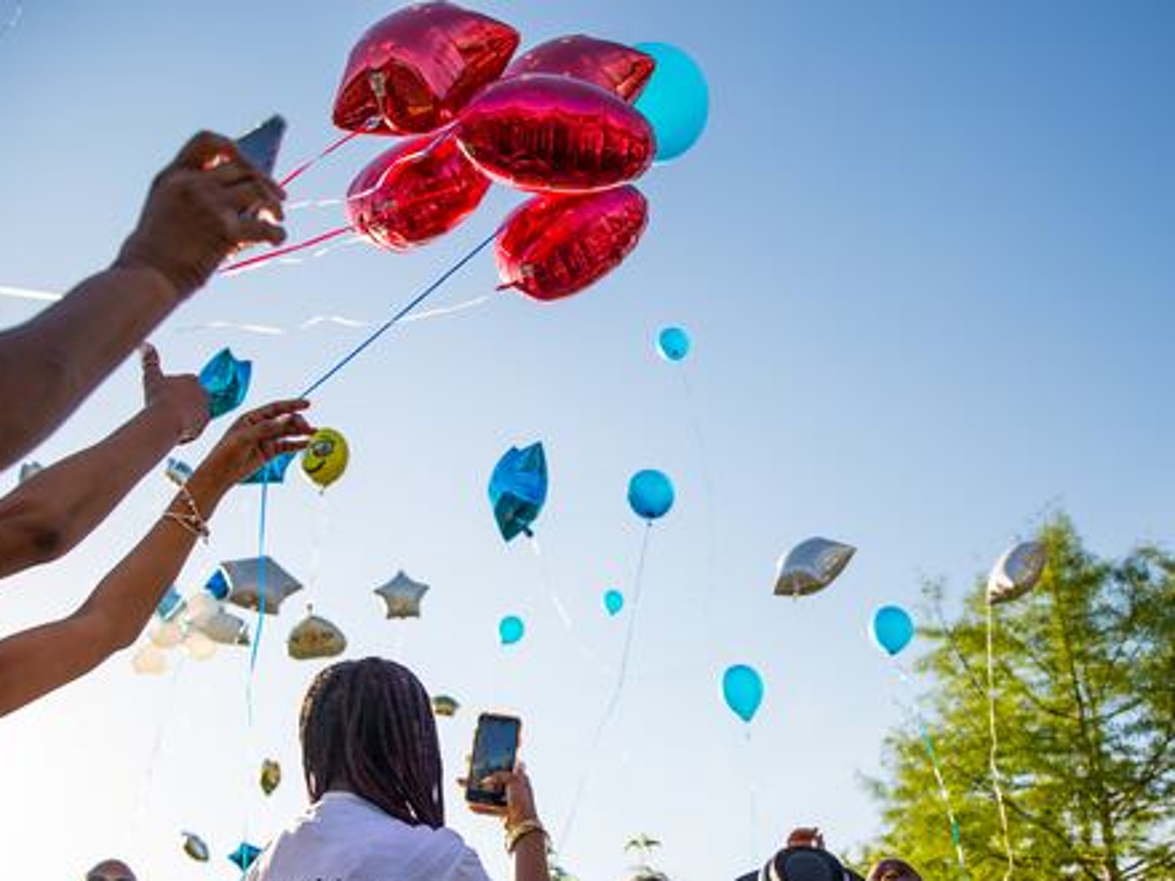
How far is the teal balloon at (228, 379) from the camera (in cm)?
550.8
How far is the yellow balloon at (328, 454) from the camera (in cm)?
606.2
